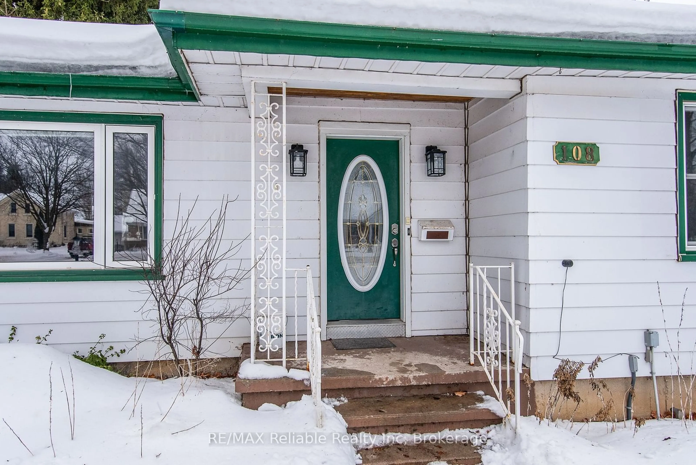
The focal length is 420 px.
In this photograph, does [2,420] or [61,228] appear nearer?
[2,420]

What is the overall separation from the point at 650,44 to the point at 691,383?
2.75m

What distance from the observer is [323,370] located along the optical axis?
10.9 feet

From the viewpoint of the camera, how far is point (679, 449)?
9.40 ft

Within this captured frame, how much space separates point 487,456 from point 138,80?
393 centimetres

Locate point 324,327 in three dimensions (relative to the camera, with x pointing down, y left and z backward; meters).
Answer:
(0.98, 0.25, -4.33)

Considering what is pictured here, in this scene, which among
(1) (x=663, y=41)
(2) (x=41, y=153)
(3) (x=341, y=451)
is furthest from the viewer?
(2) (x=41, y=153)

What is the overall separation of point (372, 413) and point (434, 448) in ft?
1.52

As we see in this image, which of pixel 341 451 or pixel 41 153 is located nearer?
pixel 341 451

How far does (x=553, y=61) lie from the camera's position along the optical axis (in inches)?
125

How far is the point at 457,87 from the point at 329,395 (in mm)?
2674

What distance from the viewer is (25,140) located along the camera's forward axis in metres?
3.88

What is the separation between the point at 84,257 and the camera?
12.9ft

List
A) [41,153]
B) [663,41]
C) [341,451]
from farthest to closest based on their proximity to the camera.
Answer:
1. [41,153]
2. [663,41]
3. [341,451]

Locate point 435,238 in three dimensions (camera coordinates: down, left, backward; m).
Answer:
(0.06, -0.93, -4.44)

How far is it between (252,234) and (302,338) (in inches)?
56.6

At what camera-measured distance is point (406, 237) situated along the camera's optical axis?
4.46 meters

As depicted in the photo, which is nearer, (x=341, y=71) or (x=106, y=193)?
(x=341, y=71)

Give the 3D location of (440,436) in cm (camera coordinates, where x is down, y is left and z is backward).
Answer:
(142, -65, -292)

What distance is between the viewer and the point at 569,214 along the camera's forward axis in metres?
3.48

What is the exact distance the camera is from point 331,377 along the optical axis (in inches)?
125

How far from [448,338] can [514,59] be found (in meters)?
2.72

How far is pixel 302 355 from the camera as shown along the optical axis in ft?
12.5
